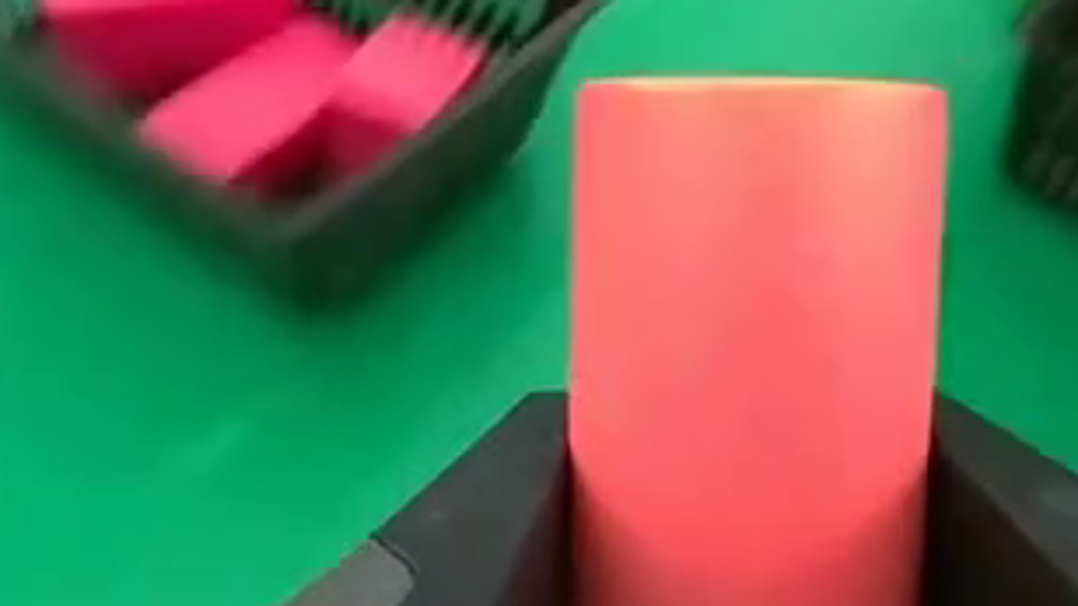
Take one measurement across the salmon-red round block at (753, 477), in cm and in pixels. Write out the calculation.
True size: about 2.6 cm
Edges: (574, 476), (920, 479)
Apparent size = sqrt((920 - 574)^2 + (479 - 476)^2) = 346 px
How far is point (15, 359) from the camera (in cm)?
27.0
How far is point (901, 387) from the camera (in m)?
0.083
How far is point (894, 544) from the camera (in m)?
0.084
